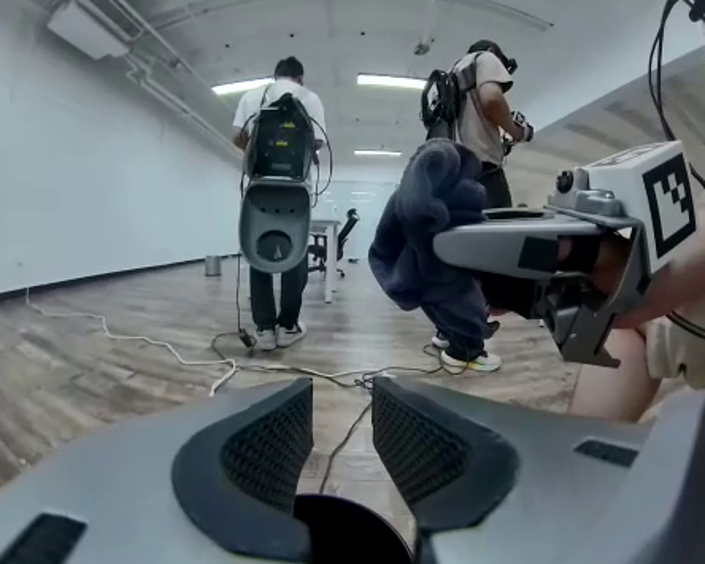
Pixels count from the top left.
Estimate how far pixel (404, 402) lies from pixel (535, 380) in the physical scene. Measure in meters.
1.207 meters
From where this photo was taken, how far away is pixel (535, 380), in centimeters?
89.7 centimeters
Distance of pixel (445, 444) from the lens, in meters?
0.067 meters
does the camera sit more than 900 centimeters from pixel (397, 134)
no
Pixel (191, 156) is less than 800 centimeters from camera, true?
yes
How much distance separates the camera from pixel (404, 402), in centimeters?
8.5 centimeters
